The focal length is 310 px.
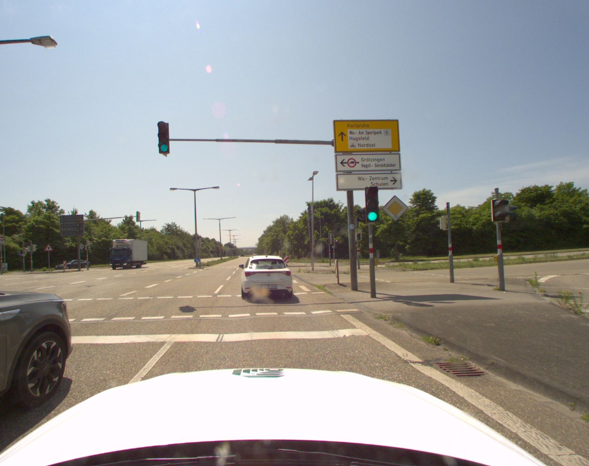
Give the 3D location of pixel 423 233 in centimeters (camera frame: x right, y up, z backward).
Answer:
(1970, -19, -5228)

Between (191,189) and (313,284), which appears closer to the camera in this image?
(313,284)

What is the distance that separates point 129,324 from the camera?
6315 millimetres

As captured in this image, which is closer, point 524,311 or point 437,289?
point 524,311

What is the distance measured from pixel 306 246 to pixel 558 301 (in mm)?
51798

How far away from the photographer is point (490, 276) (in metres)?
17.6

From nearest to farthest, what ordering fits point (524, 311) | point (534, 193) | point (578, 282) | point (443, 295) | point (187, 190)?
point (524, 311), point (443, 295), point (578, 282), point (187, 190), point (534, 193)

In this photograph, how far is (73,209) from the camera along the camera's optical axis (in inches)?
2302

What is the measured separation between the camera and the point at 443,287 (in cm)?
1271

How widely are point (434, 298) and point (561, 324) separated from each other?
12.6 ft

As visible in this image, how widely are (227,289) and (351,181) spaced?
6581 mm

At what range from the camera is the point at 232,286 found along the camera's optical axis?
46.5 feet

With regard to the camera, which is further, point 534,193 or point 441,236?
point 534,193

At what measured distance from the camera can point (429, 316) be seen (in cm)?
688

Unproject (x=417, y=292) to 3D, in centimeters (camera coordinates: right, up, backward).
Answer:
(415, -203, -1136)

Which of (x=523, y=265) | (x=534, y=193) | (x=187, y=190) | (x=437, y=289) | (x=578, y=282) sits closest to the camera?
(x=437, y=289)

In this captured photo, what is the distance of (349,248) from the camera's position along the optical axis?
5936 cm

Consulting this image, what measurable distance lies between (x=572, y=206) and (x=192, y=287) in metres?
66.9

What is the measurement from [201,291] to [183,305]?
3321 mm

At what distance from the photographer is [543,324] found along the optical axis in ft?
20.0

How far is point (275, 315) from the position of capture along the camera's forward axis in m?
7.46

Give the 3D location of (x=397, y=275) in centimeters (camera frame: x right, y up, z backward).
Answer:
(592, -250, -1940)

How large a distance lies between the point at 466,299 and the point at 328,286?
4949 mm
